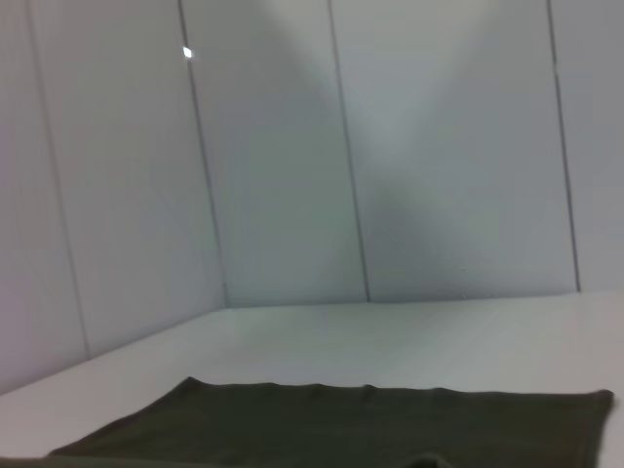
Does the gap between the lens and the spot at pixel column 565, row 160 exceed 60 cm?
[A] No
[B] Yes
[B] Yes
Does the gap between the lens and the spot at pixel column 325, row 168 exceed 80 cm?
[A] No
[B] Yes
[B] Yes
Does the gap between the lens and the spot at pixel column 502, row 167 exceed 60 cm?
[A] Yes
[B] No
[A] Yes
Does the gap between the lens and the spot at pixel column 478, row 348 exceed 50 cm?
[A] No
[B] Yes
[B] Yes
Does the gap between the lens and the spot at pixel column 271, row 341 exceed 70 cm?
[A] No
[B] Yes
[B] Yes
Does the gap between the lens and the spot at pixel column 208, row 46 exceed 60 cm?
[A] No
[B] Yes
[B] Yes
